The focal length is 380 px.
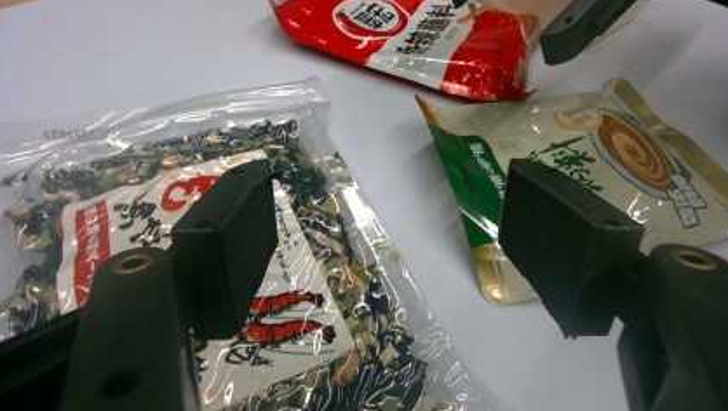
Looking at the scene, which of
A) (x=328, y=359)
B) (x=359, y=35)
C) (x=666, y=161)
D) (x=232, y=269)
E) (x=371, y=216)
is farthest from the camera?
(x=359, y=35)

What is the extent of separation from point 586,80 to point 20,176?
0.385 m

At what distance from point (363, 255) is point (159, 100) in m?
0.180

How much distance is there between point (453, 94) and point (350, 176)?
121mm

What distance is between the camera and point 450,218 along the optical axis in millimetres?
209

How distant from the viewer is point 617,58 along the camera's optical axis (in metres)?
0.331

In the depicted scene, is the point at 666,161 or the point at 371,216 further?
the point at 666,161

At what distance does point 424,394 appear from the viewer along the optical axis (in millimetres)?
145

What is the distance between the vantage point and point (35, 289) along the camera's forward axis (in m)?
0.151

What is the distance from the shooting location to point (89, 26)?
0.298m

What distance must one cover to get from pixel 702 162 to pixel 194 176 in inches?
11.79

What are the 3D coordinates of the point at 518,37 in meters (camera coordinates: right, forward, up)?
(0.118, 0.288, 0.129)

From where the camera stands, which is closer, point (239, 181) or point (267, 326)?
point (239, 181)

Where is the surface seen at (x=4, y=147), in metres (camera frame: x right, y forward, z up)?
(-0.202, 0.212, 0.033)

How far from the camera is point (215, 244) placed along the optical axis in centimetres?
7.5

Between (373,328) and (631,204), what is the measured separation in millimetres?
166

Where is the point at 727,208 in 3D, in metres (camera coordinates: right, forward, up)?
(0.211, 0.218, -0.002)

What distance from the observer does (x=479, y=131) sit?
23.8 centimetres

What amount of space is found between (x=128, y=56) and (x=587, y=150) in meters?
0.325

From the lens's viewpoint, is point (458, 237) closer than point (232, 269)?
No

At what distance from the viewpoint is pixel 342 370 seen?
0.476 ft

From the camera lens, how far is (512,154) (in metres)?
0.235

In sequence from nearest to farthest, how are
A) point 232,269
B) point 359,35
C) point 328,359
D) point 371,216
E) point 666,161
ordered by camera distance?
1. point 232,269
2. point 328,359
3. point 371,216
4. point 666,161
5. point 359,35
